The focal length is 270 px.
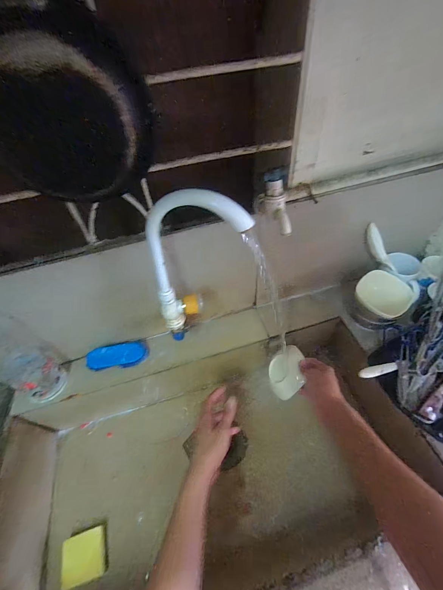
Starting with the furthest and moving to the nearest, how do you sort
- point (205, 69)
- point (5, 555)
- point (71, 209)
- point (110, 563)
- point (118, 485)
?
point (118, 485), point (110, 563), point (5, 555), point (71, 209), point (205, 69)

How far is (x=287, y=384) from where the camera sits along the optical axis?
0.575 m

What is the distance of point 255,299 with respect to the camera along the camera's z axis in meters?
0.691

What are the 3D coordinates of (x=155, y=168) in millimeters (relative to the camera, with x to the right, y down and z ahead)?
(-98, -189, 396)

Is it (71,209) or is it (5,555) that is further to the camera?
(5,555)

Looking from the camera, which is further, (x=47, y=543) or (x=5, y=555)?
(x=47, y=543)

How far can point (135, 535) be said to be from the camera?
56.5 cm

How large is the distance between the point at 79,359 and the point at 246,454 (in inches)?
18.15

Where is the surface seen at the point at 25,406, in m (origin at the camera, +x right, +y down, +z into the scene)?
(-0.451, 0.256, 0.612)

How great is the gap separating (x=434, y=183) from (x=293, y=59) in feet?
1.674

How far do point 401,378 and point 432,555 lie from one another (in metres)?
0.295

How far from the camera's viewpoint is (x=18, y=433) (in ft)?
1.911

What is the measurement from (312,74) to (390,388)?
1.837 ft

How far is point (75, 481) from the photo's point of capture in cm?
61.3

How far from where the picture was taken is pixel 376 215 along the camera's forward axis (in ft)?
2.449

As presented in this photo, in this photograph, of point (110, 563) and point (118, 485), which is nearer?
point (110, 563)

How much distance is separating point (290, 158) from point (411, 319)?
1.470ft

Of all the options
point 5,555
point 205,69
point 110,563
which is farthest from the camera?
point 110,563

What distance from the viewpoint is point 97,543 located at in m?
0.539

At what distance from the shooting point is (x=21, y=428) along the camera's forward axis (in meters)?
0.595

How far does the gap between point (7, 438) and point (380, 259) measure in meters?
0.895

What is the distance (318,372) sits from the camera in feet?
1.670

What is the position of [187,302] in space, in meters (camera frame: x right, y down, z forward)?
(-0.062, 0.014, 0.486)
